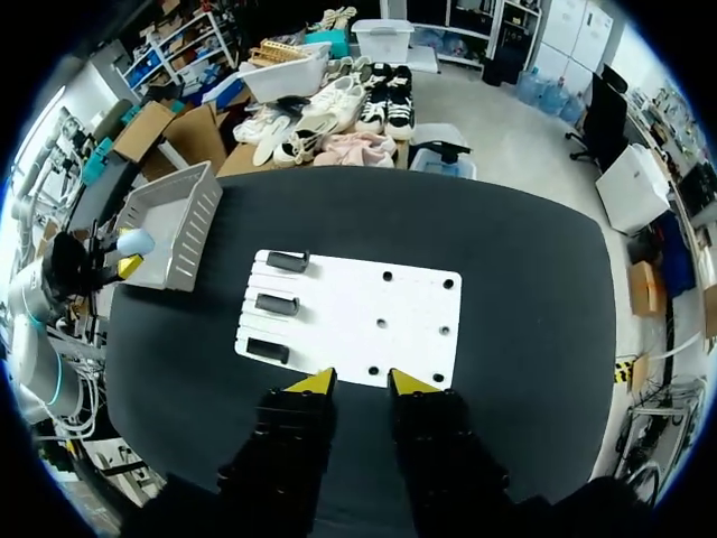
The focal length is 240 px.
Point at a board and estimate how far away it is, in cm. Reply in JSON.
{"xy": [415, 309], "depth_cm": 29.2}
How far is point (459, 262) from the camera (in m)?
0.31
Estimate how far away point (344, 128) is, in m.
0.71
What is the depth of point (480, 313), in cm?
29.1
